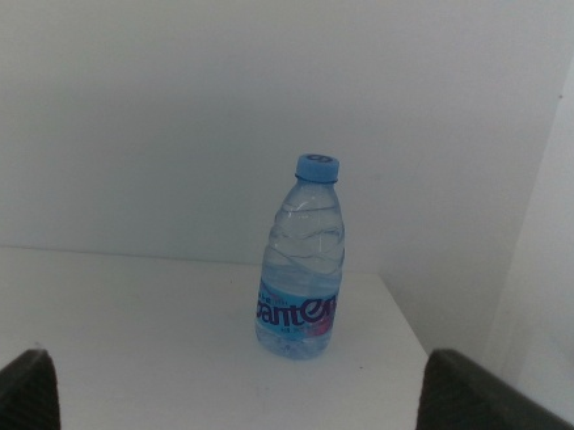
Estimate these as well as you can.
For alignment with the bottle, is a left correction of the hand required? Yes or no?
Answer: No.
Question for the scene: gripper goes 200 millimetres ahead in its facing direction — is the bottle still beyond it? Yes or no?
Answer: Yes.
